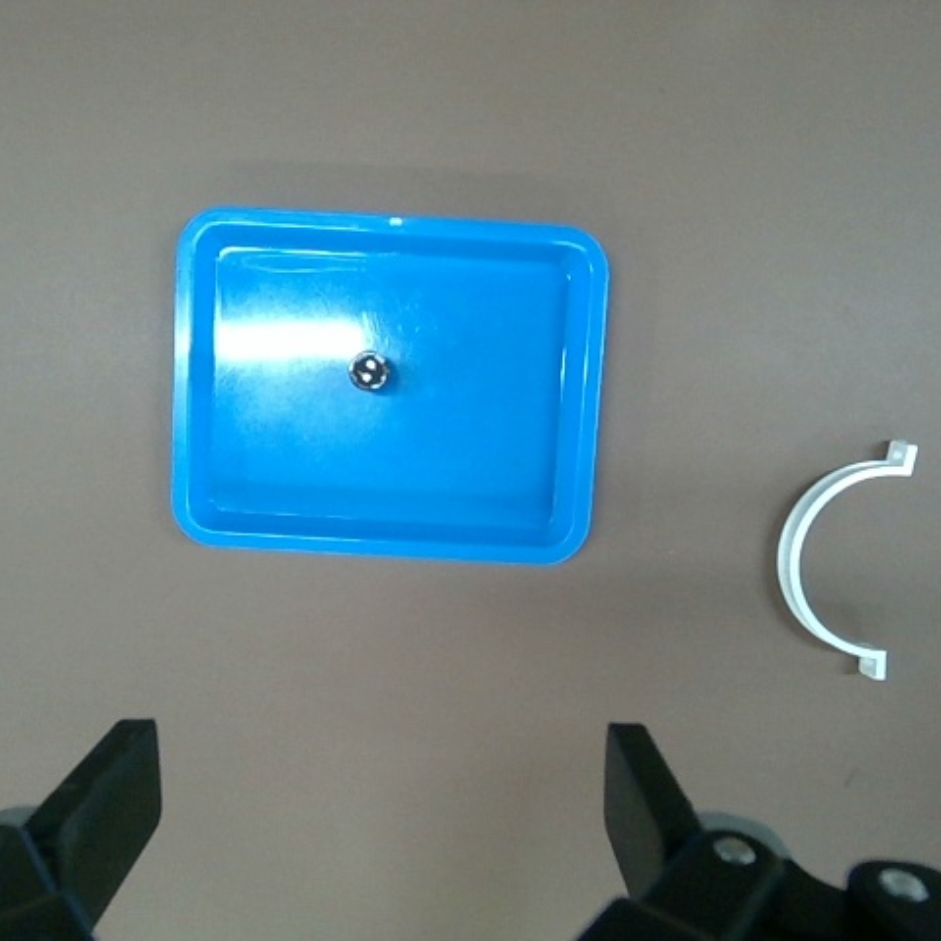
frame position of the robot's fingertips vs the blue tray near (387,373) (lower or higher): Lower.
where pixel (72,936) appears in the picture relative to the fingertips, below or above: Below.
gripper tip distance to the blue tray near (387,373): 43.4 centimetres.
